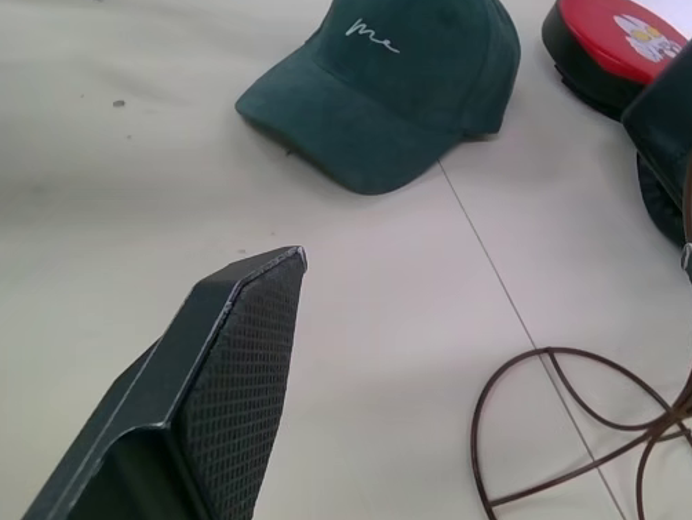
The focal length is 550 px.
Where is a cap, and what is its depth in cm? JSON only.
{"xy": [404, 71], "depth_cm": 42.4}
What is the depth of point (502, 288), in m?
0.405
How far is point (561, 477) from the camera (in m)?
0.314
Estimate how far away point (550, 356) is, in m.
0.374
